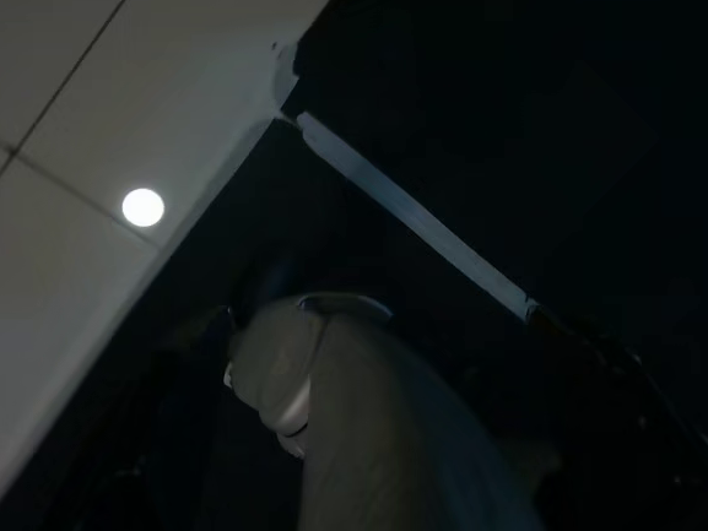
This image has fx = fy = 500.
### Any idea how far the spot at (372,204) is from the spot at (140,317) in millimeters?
approximately 333 millimetres

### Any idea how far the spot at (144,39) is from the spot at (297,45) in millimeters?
approximately 180 millimetres

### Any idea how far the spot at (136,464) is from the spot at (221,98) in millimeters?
approximately 607 millimetres

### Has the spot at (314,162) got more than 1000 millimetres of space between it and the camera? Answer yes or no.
no

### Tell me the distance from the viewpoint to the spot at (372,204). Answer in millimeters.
approximately 682 millimetres

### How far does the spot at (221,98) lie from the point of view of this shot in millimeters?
approximately 613 millimetres

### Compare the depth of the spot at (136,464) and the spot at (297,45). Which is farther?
the spot at (297,45)

